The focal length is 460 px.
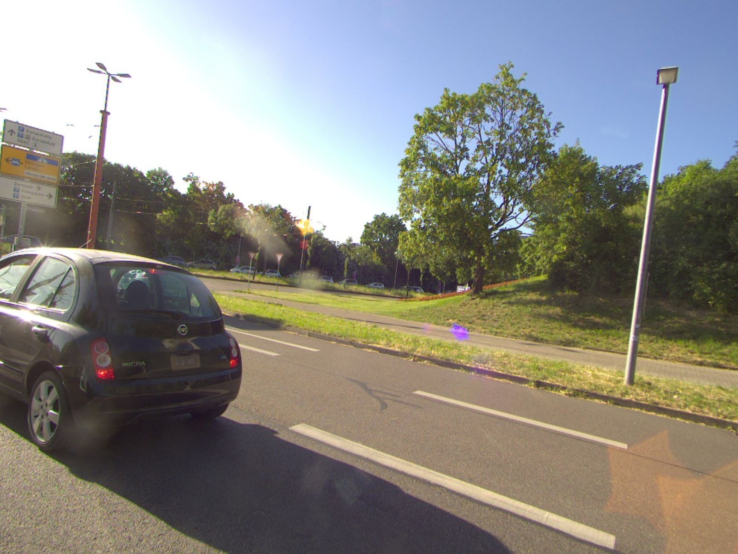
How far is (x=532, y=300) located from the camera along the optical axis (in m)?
21.4

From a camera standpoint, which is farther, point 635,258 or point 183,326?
point 635,258

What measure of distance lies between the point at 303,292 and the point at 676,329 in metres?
29.0

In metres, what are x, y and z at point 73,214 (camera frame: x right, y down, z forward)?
(-40.59, -8.18, 62.15)

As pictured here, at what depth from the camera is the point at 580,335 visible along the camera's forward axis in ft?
54.4

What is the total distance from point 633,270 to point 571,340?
5.32 metres

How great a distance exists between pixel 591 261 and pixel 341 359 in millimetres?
15842

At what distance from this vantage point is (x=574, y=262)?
21.8 meters

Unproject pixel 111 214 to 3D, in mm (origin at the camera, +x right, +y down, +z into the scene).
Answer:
(-35539, -8248, 62583)

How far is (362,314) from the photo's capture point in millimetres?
23371

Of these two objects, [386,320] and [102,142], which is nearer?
[386,320]

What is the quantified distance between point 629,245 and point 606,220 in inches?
69.1

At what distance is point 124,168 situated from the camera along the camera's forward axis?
6687 centimetres

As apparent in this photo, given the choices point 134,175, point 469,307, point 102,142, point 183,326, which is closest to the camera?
point 183,326

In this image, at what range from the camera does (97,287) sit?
11.9ft

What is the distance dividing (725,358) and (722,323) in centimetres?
314

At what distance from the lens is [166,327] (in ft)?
12.3

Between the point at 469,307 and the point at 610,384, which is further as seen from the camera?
the point at 469,307

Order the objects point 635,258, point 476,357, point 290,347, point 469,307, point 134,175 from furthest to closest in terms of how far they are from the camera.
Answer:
point 134,175 > point 469,307 > point 635,258 > point 476,357 > point 290,347

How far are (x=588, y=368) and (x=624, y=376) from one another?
91cm

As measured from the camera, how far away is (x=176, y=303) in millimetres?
3954

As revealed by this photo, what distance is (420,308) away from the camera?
25429mm

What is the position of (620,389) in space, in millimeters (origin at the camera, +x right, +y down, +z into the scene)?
(4890, 2109, 8875)
